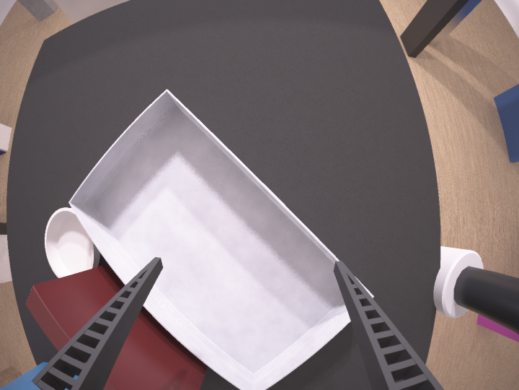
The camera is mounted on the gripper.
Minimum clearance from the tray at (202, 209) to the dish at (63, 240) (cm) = 0.9
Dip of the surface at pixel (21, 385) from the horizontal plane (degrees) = 90
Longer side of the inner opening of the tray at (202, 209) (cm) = 26.3
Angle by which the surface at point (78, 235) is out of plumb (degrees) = 90
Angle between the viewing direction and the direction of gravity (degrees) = 5
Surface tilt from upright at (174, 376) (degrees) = 0
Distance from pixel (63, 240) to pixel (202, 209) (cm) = 19.5
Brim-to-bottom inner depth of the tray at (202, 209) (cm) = 4.0
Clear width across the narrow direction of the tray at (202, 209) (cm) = 14.8
